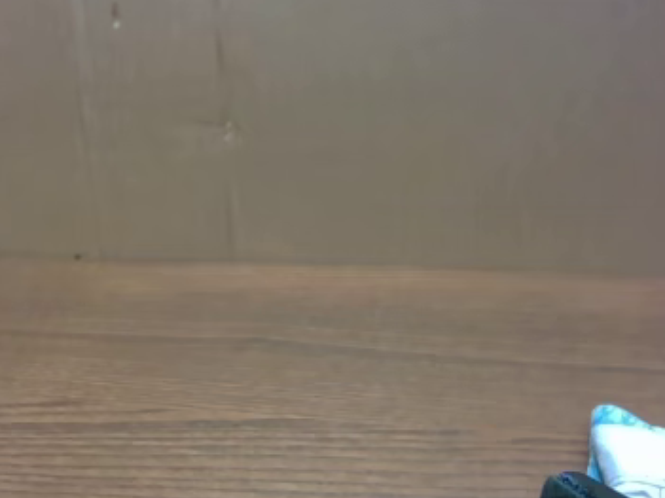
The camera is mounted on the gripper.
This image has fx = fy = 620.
Operator: i need the depth for the surface at (393, 108)
(a) 121cm (b) 59cm (c) 246cm
Robot: b
Operator: Could you work out the distance between the surface at (245, 341) and the surface at (393, 108)?
(a) 26cm (b) 10cm (c) 16cm
Robot: a
Operator: If I'm looking through this camera, how far away is the surface at (245, 4)?
(a) 16cm (b) 25cm (c) 56cm (d) 37cm
Robot: c
Operator: Estimate the depth separation of the surface at (105, 315) relative to the surface at (141, 396).
(a) 7cm (b) 19cm (c) 4cm (d) 11cm
Robot: d
Operator: I want to know how far the surface at (372, 72) is from the camera.
(a) 38cm (b) 90cm (c) 58cm (d) 138cm
Robot: c
